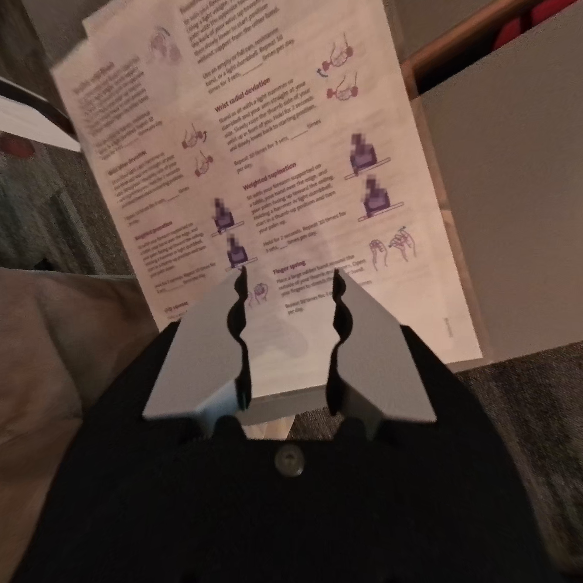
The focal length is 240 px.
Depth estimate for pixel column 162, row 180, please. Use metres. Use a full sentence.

As far as I can tell, pixel column 162, row 180 is 0.180 meters from the camera.

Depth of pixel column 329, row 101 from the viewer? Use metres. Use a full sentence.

The image puts pixel column 329, row 101 at a depth of 0.145 meters.

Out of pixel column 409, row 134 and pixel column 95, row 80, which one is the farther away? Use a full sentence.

Of pixel column 409, row 134 and pixel column 95, row 80, the one sitting further away is pixel column 95, row 80.

